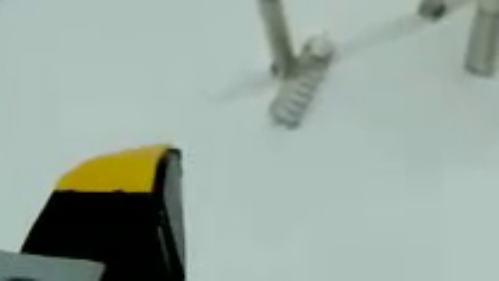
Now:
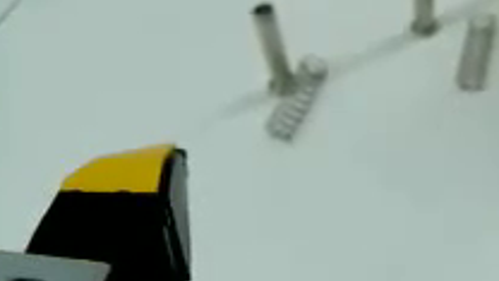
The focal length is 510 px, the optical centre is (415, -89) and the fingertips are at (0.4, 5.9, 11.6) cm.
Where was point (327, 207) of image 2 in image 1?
[333, 196]
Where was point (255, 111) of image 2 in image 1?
[258, 95]
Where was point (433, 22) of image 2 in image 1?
[442, 4]
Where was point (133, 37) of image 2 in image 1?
[131, 16]
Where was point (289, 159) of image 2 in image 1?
[294, 144]
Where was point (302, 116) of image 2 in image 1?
[307, 101]
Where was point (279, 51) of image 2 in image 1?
[283, 33]
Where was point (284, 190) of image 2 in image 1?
[289, 175]
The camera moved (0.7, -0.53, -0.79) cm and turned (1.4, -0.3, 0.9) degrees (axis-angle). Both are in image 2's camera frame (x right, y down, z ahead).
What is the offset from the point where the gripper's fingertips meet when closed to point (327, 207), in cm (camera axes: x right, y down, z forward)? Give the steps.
Match in image 1: (333, 196)
Lens distortion: too large to triangulate
Depth by eye ≈ 20.5 cm
Right of the camera ≈ -4.1 cm
Down from the camera ≈ 13.7 cm
From the fingertips = (right, down, depth) − fingertips = (-4.1, 13.7, 20.5) − (0.4, 5.9, 11.6) = (-4.5, 7.8, 8.9) cm
Would the fingertips close on that exact spot? no
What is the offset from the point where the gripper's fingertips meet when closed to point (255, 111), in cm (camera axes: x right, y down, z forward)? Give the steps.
Match in image 1: (258, 95)
Lens distortion: too large to triangulate
Depth by eye ≈ 25.4 cm
Right of the camera ≈ -8.8 cm
Down from the camera ≈ 11.0 cm
From the fingertips = (right, down, depth) − fingertips = (-8.8, 11.0, 25.4) − (0.4, 5.9, 11.6) = (-9.2, 5.1, 13.8) cm
Would the fingertips close on that exact spot? no
